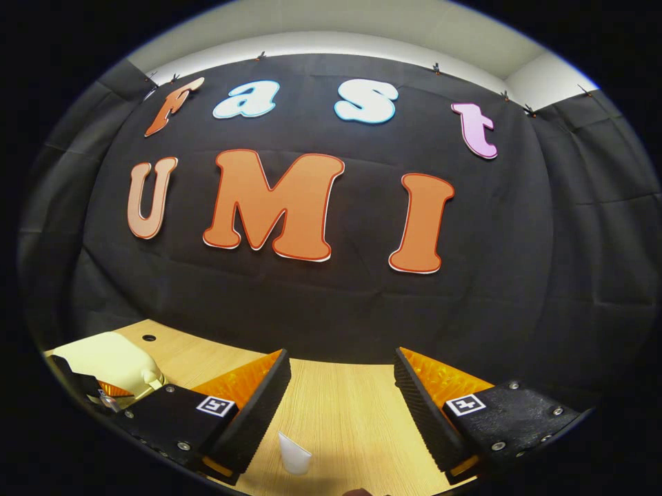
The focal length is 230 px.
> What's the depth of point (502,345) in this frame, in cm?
approx. 56.1 centimeters
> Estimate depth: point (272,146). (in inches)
approx. 19.8 inches
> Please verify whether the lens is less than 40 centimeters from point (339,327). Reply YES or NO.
NO
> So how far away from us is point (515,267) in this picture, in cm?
approx. 52.8 centimeters
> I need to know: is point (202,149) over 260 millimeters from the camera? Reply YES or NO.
YES
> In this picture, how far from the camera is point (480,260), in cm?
approx. 53.5 centimeters
